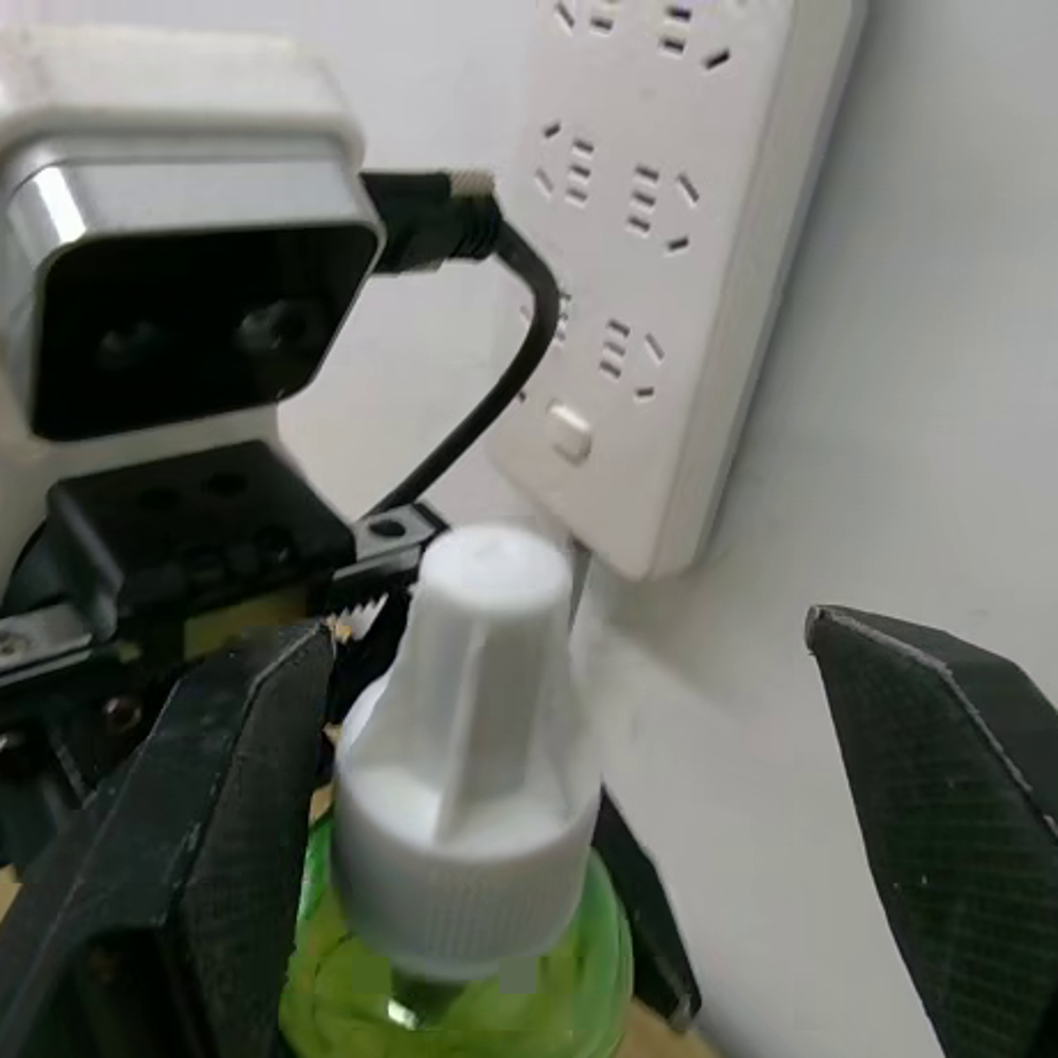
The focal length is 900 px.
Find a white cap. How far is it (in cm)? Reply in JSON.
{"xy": [465, 760], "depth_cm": 8.9}
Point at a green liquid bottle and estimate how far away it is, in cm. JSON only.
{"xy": [461, 967], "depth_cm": 9.0}
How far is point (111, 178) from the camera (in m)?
0.10
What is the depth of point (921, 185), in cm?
20.6
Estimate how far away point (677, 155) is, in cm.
21.6
